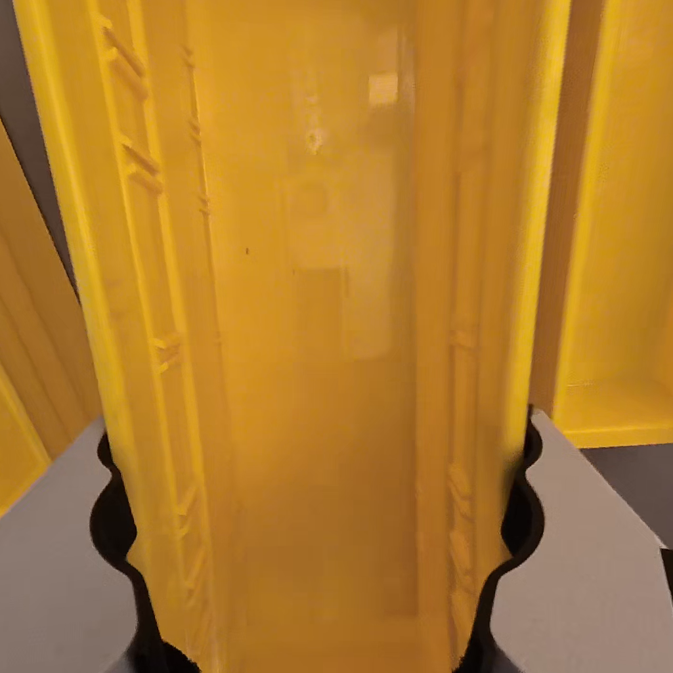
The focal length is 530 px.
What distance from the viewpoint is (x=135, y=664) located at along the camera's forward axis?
62 millimetres

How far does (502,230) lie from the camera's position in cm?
12.7

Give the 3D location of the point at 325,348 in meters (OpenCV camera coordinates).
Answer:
(-0.004, 0.007, 0.207)

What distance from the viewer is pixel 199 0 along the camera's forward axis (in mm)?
195

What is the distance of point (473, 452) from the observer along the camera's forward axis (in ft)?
0.462

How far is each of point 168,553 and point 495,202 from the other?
122 millimetres

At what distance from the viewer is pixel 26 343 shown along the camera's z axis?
0.835 feet

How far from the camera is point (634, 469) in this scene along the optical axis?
1.138 ft

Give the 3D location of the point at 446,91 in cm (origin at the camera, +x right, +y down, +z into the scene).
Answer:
(3.0, -6.5, 16.8)

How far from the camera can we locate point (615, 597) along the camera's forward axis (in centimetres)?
7.2

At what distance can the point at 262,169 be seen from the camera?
20.0 centimetres

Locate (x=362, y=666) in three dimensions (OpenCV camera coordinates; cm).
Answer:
(1.1, 13.7, 19.6)

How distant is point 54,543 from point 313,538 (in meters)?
0.150

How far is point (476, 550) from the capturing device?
0.448ft

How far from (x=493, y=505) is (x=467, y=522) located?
0.075 ft
